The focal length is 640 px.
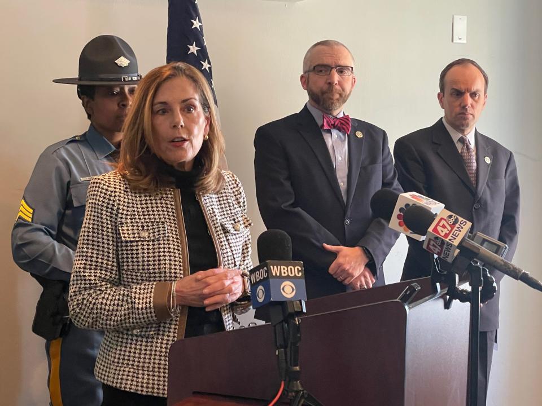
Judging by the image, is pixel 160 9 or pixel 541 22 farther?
pixel 541 22

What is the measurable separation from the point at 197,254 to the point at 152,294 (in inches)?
6.7

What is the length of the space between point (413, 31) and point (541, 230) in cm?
141

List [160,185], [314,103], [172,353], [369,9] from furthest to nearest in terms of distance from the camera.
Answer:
[369,9], [314,103], [160,185], [172,353]

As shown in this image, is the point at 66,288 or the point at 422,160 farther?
the point at 422,160

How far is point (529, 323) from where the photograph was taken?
3812 mm

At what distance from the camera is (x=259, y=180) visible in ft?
8.85

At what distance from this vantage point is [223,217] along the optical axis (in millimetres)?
1727

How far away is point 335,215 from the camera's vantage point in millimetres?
2646

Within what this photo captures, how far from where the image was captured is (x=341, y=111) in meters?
2.84

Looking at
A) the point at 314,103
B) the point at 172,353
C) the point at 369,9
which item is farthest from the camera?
the point at 369,9

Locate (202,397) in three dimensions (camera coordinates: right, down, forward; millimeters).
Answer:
(-141, 400, 1320)

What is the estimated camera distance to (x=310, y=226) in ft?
8.34

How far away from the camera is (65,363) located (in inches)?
88.1

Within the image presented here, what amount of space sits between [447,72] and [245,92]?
3.24ft

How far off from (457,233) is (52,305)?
4.96ft

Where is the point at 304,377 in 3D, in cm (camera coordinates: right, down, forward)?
(6, 34, 125)

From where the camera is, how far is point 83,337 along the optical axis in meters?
2.26

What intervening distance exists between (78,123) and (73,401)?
1253 mm

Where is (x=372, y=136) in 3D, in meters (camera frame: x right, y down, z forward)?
(0.45, -0.29, 2.83)

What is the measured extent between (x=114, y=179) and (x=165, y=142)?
0.16m

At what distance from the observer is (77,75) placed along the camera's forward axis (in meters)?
2.87
